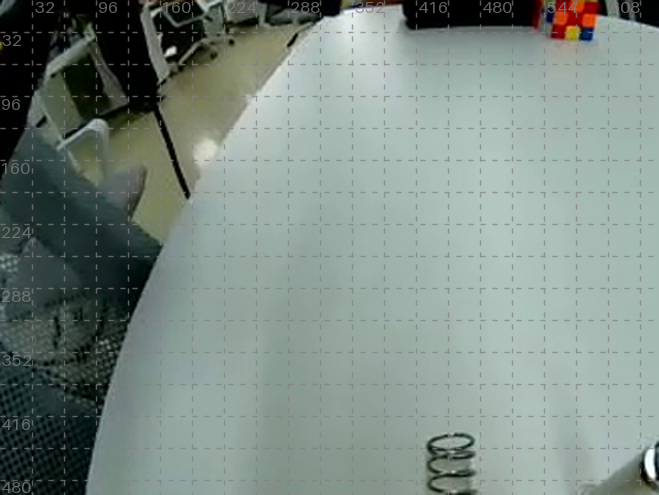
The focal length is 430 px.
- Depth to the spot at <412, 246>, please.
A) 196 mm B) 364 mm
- A)
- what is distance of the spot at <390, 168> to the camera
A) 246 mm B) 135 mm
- A)
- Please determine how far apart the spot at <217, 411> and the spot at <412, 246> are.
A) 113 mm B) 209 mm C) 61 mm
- A)
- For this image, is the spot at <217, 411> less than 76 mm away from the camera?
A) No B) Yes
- A)
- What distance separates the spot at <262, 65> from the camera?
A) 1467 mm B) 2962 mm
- B)
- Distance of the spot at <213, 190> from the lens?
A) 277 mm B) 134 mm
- A)
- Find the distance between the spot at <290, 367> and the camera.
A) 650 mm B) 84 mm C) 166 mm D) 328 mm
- C)
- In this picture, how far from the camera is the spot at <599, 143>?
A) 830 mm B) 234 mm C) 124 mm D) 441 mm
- B)
